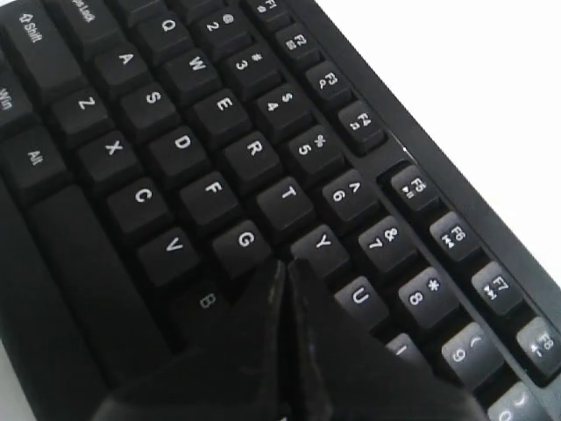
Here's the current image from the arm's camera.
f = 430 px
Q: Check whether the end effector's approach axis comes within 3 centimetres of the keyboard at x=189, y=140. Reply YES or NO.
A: NO.
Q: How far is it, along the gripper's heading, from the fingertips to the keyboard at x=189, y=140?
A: Roughly 3.6 centimetres.
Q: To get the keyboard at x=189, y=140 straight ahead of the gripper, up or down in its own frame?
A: Up.
